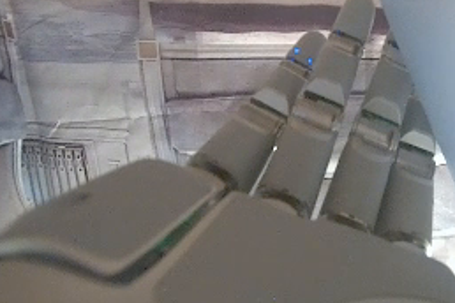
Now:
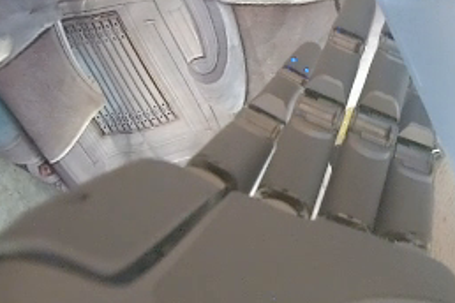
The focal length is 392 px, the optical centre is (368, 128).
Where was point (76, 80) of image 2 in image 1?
[13, 199]
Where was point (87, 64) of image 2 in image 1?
[32, 186]
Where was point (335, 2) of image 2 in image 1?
hidden
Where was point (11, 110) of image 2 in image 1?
out of view
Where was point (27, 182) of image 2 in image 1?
out of view
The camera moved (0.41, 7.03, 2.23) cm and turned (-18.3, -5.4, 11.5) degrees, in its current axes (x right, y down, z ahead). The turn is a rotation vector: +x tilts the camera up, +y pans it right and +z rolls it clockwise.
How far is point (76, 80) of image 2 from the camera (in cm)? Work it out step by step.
In image 1: (13, 199)
Lens distortion: small, but non-square pixels can throw off triangulation
Depth by eye ≈ 62.4 cm
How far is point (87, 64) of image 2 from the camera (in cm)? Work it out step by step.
In image 1: (32, 186)
Lens distortion: small, but non-square pixels can throw off triangulation
Depth by eye ≈ 61.2 cm
